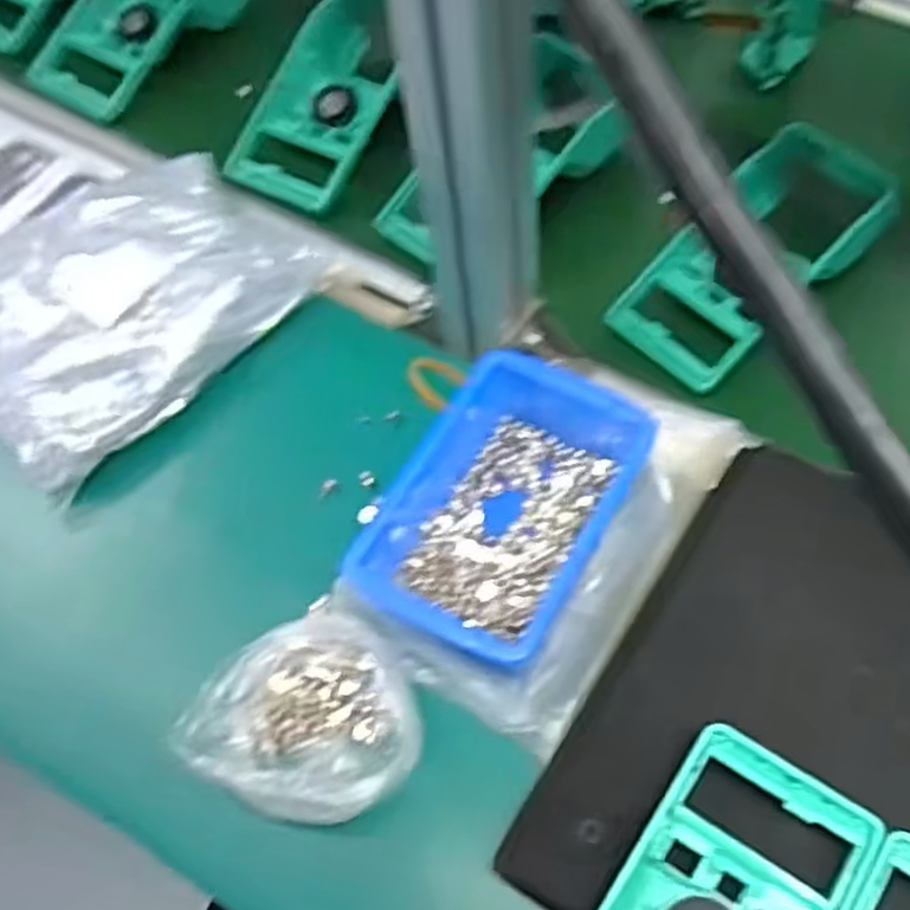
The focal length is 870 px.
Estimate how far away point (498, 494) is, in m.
0.411
